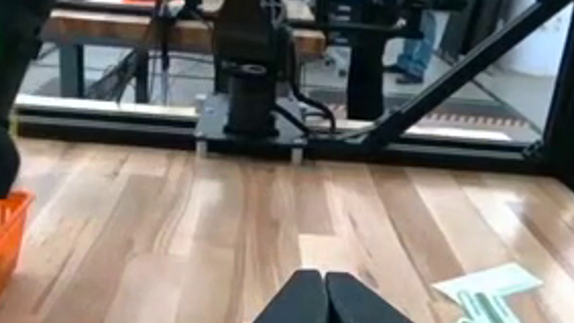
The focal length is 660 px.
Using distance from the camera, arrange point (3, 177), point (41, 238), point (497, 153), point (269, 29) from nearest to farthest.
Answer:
point (3, 177)
point (41, 238)
point (269, 29)
point (497, 153)

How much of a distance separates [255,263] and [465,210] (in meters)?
0.251

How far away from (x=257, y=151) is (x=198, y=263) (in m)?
0.267

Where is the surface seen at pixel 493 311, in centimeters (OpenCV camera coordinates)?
(15.0, 11.0, 47.8)

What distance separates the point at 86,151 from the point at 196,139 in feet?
0.406

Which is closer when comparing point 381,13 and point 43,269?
point 43,269

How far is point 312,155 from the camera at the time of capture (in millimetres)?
776

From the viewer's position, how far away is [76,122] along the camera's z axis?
76.8 centimetres

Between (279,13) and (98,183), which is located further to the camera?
(279,13)

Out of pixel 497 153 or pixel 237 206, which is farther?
pixel 497 153

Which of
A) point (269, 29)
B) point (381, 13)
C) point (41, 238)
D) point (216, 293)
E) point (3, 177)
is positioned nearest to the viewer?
point (3, 177)

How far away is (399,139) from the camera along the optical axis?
80.6 cm

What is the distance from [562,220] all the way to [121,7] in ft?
3.028

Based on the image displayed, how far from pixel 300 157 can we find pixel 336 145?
4.7 centimetres

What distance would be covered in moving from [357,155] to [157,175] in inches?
9.41

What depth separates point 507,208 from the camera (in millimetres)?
677

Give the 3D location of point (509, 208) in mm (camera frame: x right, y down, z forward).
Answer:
(227, 48, 677)

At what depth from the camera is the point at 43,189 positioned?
61.9 cm

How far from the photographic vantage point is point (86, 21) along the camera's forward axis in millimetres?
1198

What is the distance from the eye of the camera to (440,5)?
67.14 inches

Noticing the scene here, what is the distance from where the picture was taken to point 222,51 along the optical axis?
0.726 m

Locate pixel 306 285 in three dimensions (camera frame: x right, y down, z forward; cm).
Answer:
(0.3, 1.9, 9.8)

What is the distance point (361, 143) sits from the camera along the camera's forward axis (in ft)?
2.549
